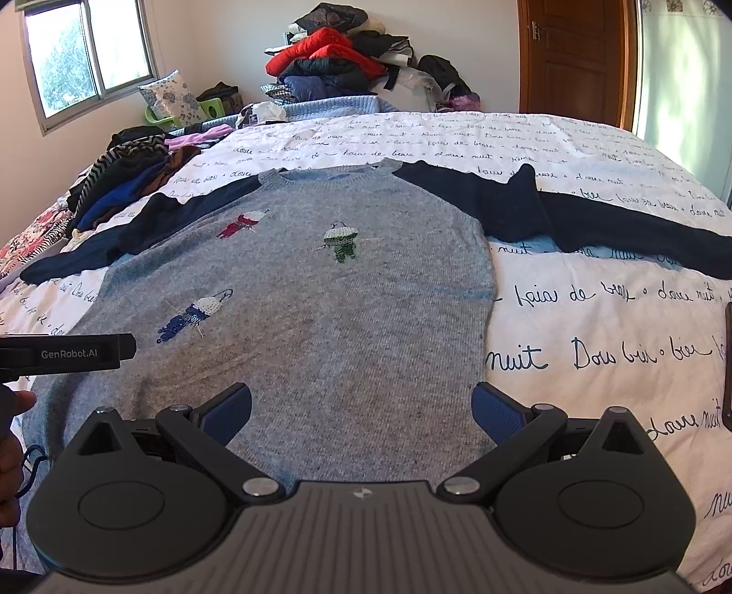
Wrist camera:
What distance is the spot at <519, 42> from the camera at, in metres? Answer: Around 1.71 m.
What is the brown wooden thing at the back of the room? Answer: A door
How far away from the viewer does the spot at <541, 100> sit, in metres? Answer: Looks like 1.93 m.
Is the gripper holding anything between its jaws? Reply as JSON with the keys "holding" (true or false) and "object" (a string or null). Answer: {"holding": false, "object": null}
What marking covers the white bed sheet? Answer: It is covered in rows of dark cursive handwriting.
